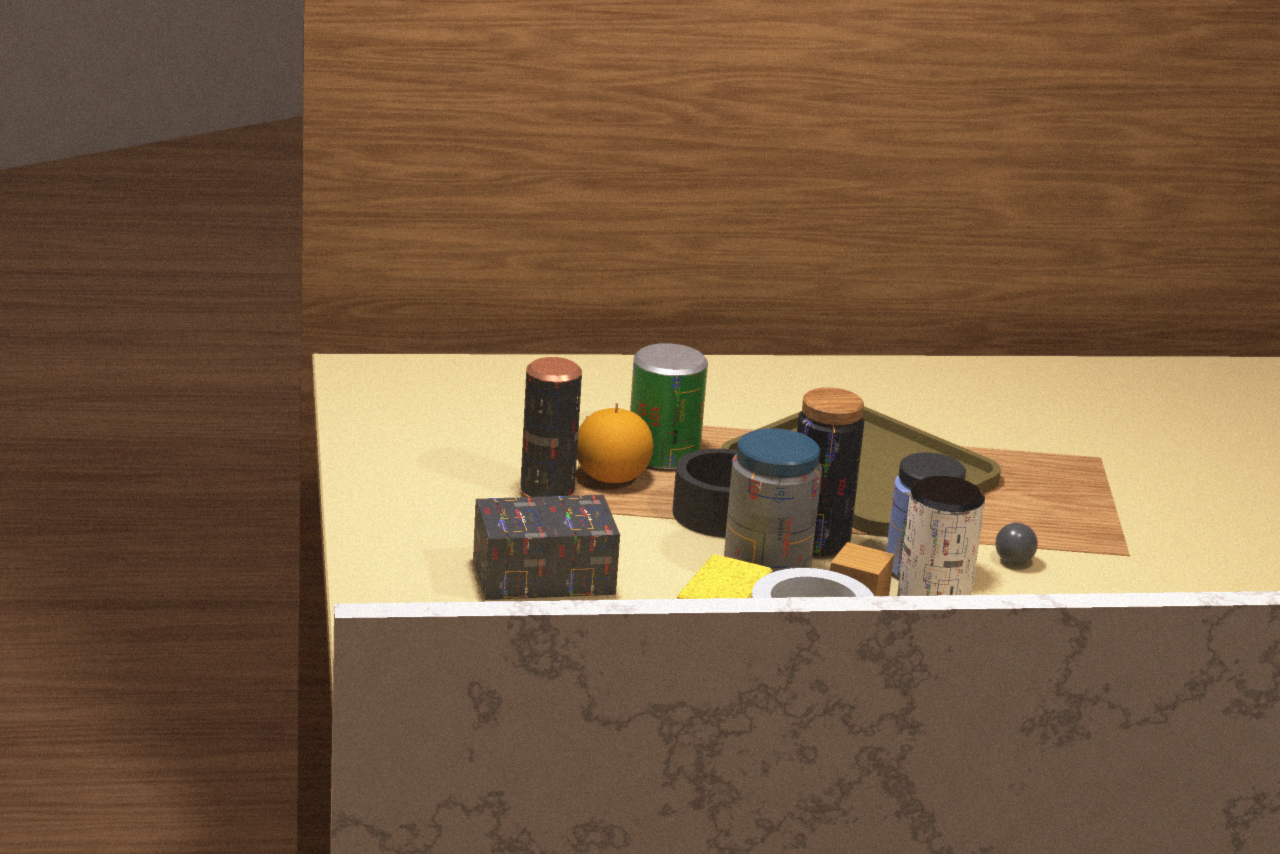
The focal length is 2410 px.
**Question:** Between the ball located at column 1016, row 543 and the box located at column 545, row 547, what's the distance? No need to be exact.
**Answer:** 0.5 meters

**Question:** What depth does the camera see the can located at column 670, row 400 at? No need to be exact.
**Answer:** 2.4 meters

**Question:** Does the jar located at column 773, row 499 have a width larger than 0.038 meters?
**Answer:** Yes

